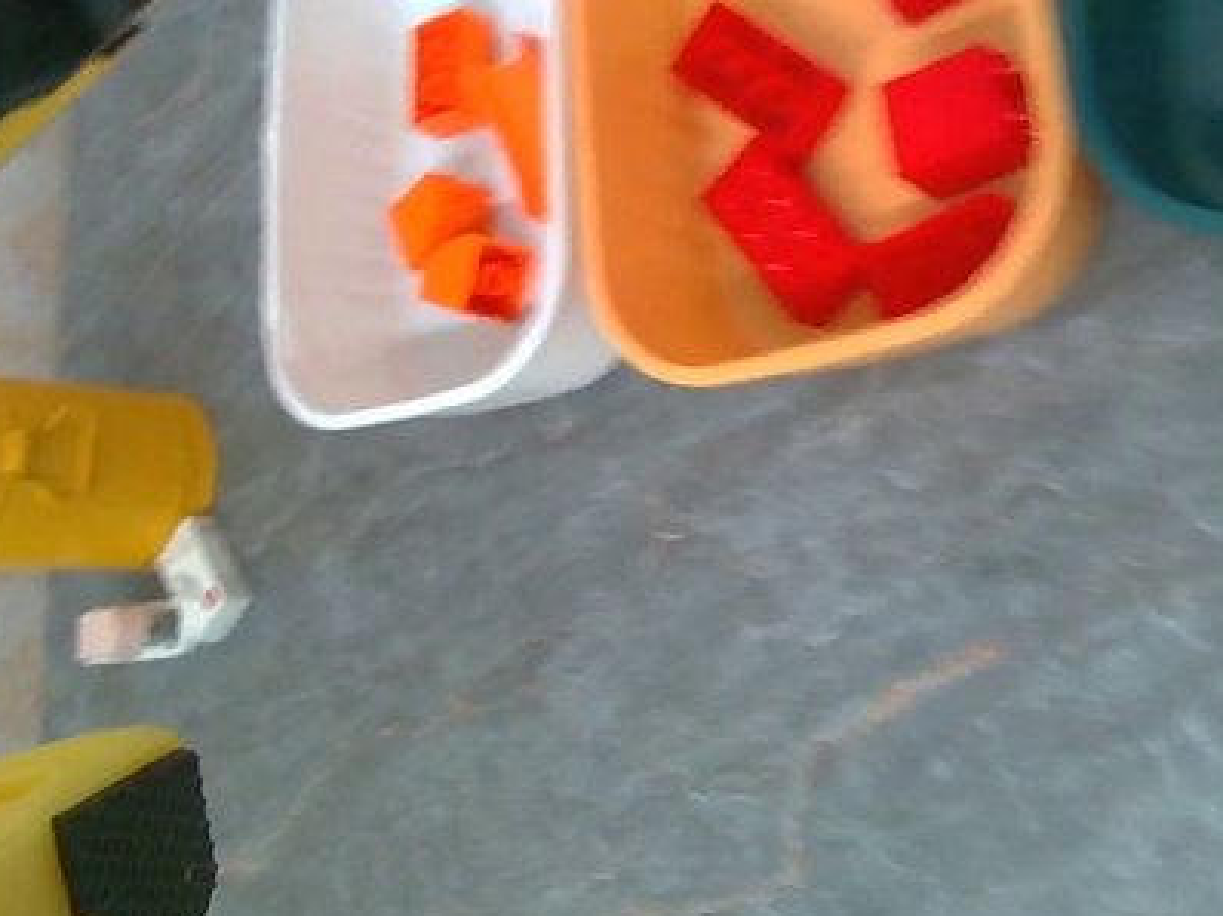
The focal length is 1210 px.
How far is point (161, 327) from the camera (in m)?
0.648
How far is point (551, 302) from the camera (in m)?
0.400
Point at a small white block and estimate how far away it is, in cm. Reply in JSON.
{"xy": [182, 591], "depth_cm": 57.5}
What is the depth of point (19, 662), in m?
0.721
